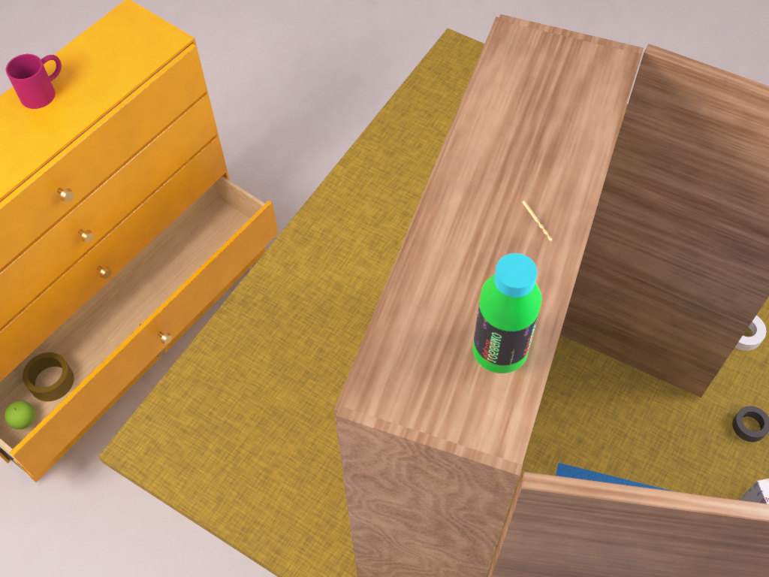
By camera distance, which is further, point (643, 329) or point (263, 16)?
point (263, 16)

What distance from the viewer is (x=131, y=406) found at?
7.420ft

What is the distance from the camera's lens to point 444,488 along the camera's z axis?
80.9cm

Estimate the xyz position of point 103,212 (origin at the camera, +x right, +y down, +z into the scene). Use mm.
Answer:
(-591, -159, 1959)

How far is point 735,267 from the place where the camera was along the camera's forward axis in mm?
1151

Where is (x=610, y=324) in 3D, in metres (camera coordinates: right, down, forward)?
(0.336, 0.053, 1.385)

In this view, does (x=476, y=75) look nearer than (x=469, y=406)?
No

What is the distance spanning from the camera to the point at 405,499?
87.0cm

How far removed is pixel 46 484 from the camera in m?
2.161

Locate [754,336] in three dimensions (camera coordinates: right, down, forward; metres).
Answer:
(0.578, 0.075, 1.457)

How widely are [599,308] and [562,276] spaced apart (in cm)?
57.0

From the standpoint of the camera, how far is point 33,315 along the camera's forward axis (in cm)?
195.1

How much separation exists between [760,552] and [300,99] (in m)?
2.219

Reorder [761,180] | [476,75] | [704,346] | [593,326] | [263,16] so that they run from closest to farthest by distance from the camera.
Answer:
[476,75] → [761,180] → [704,346] → [593,326] → [263,16]

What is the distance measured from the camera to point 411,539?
970 mm

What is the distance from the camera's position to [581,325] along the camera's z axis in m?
1.428

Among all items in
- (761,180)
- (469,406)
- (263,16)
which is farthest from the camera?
(263,16)

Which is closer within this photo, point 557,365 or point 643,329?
point 643,329

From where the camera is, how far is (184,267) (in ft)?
7.511

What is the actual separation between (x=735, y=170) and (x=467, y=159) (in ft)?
1.103

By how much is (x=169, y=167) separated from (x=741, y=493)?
134.8cm

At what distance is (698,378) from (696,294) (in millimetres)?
204

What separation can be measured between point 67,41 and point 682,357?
227.2 cm
